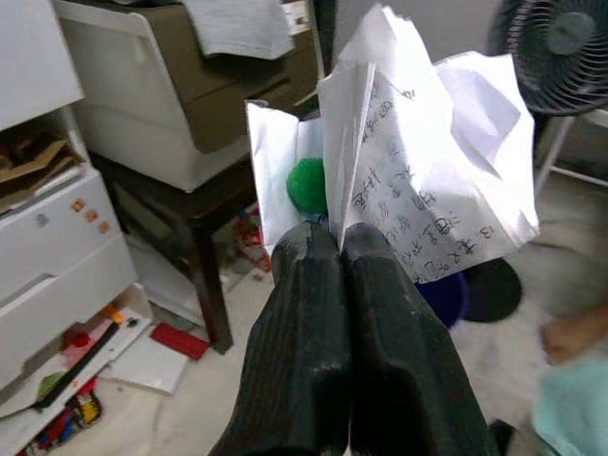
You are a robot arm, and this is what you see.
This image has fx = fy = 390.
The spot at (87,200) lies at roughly 0.703 meters from the camera.
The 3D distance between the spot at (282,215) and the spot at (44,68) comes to 0.575 meters.
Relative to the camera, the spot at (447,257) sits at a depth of 0.112 meters.
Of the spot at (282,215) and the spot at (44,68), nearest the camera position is the spot at (282,215).
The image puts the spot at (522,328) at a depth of 1.046 meters.
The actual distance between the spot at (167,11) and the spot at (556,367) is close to 1.096 meters.
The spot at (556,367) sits 0.962 meters from the camera.
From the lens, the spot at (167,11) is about 0.497 meters away.
